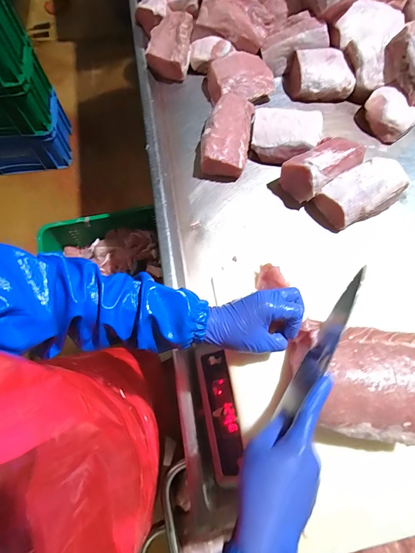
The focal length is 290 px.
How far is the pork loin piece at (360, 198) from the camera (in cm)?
64.3
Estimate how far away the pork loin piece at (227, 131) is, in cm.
69.5
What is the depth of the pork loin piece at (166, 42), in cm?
77.7
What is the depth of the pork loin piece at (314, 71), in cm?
75.6
